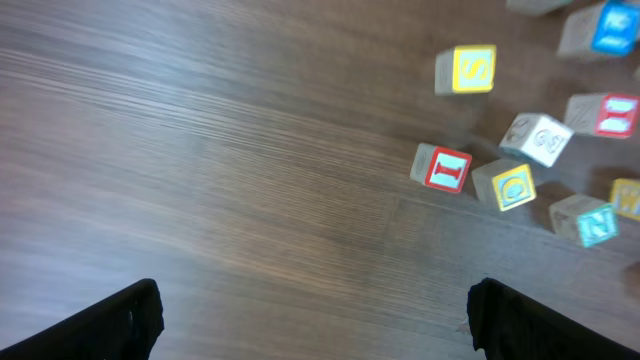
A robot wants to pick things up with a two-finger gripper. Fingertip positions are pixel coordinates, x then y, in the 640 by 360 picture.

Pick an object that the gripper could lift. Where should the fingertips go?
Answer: [[527, 97], [531, 175]]

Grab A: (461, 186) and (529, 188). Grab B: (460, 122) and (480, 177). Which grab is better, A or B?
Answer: A

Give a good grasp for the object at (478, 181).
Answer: [[479, 143], [508, 221]]

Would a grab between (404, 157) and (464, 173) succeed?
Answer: Yes

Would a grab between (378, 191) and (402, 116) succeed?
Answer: No

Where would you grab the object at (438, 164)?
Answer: [[423, 201], [445, 127]]

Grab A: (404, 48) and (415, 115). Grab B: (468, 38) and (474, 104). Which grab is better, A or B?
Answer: B

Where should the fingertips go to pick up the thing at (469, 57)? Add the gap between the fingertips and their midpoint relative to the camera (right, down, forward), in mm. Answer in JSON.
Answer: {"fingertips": [[441, 106], [472, 40]], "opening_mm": 54, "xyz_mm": [104, -82, 248]}

